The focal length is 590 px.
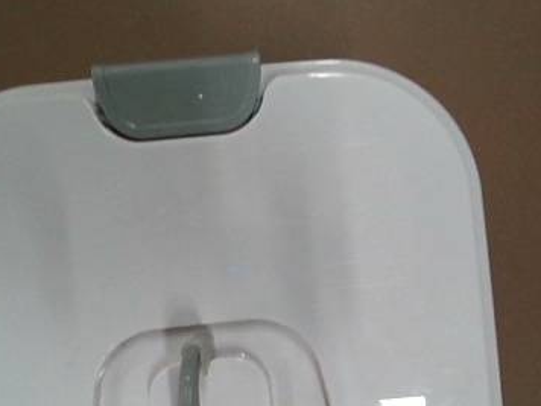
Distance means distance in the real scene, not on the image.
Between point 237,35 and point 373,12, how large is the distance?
0.090 metres

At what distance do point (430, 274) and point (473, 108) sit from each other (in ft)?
0.659

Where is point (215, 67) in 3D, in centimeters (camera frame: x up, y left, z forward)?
(5.0, 2.1, 22.8)

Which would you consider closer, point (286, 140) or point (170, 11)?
point (286, 140)

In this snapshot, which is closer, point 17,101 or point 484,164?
point 17,101

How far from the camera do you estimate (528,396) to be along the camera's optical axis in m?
0.377

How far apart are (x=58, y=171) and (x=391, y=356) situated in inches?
5.81

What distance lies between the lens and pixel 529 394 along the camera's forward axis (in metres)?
0.378

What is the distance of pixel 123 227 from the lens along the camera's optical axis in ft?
0.746

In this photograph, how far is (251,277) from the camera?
0.228 metres

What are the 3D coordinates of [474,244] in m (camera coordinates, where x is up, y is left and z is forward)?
(-0.017, -0.081, 0.233)

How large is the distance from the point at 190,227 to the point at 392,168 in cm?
8.2

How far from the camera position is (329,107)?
9.19 inches

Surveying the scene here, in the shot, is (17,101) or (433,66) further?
(433,66)

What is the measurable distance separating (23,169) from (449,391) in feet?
0.612

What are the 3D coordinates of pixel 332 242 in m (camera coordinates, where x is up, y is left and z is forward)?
(-0.016, -0.024, 0.230)

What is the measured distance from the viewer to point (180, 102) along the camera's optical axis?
228 millimetres

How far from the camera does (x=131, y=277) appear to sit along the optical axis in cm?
22.6

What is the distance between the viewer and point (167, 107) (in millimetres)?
227

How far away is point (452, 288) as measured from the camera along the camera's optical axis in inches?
9.06

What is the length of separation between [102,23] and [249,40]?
9.5 cm
